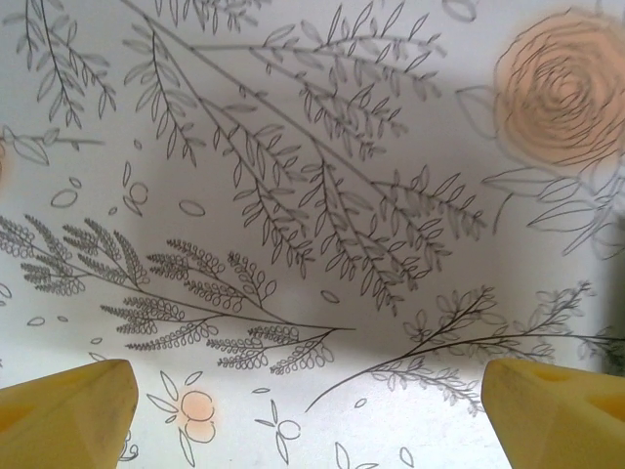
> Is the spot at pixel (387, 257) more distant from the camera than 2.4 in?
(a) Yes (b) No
(a) Yes
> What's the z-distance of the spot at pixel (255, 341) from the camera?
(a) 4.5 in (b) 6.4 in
(a) 4.5 in
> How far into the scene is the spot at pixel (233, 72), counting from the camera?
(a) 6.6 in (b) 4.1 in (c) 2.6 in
(b) 4.1 in
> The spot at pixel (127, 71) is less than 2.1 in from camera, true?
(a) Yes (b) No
(b) No
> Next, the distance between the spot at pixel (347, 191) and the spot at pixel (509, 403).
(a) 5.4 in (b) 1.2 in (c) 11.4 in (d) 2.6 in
(d) 2.6 in
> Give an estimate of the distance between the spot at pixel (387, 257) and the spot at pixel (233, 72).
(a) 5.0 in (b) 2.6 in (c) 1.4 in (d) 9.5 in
(b) 2.6 in
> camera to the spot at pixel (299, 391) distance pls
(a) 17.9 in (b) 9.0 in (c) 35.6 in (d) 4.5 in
(d) 4.5 in
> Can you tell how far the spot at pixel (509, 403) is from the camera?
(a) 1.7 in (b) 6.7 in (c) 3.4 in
(c) 3.4 in
